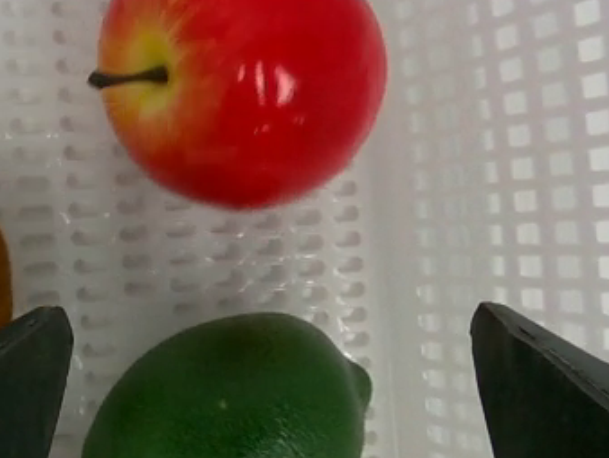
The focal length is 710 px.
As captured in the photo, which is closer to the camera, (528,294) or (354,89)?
(354,89)

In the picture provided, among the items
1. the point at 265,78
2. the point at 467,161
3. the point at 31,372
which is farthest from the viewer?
the point at 467,161

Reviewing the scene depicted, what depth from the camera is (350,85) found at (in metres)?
0.19

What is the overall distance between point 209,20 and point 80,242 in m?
0.09

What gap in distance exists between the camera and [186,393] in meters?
0.18

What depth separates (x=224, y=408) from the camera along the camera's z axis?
7.25 inches

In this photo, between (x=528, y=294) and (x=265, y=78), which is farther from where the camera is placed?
(x=528, y=294)

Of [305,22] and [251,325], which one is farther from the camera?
[251,325]

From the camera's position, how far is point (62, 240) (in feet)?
0.74

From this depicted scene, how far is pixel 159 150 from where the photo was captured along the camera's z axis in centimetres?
18.7

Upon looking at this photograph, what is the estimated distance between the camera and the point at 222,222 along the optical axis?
0.25 metres

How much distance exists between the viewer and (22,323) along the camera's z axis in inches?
5.09

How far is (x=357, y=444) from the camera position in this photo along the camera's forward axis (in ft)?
0.67

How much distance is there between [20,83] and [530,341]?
177 millimetres

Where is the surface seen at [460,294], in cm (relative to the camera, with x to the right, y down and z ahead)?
(5.5, 2.3, 25.3)

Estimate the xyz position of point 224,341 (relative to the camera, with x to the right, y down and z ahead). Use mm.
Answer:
(-23, 31, 196)

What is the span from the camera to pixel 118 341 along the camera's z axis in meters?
0.23

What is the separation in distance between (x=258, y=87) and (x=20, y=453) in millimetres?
100

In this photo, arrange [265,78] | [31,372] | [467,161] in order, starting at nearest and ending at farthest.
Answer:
[31,372]
[265,78]
[467,161]

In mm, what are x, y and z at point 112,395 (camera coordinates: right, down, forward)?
(-54, 47, 194)

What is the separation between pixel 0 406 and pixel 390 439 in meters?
0.19

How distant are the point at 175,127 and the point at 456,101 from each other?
108 mm

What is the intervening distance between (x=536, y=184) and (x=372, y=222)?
6.7 cm
